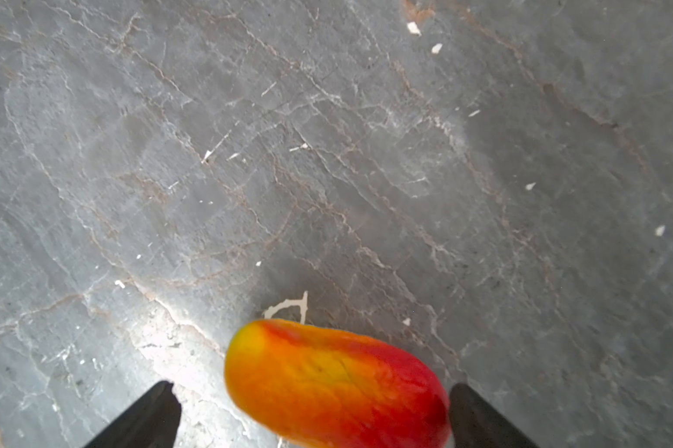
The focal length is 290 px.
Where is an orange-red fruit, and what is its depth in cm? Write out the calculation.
Pixel: (336, 390)
Opposite edges: (226, 358), (448, 427)
Size in pixels = √((448 − 226)² + (427 − 358)²) = 232 px
True size ≈ 7.9 cm
Distance = focal length × true size ÷ size in pixels = 290 × 7.9 ÷ 232 = 9.9 cm
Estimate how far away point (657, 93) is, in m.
0.13
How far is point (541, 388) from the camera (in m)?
0.12
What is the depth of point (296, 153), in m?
0.14
